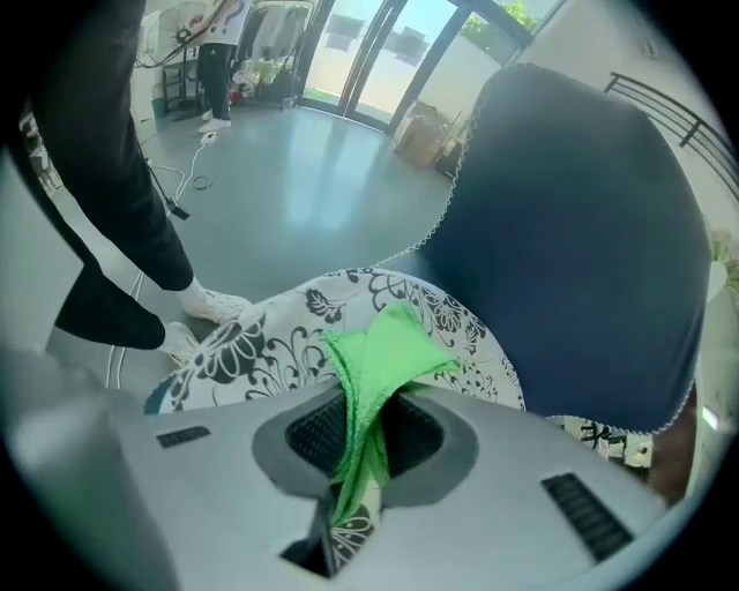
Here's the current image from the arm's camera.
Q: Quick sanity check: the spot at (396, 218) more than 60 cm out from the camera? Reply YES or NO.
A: YES
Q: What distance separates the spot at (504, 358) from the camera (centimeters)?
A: 19.3 cm
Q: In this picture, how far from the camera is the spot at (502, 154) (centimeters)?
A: 11.5 cm
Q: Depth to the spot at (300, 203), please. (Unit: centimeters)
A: 79.1 cm
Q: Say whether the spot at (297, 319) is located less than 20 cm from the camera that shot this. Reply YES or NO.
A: YES
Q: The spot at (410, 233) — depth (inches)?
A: 40.7 in
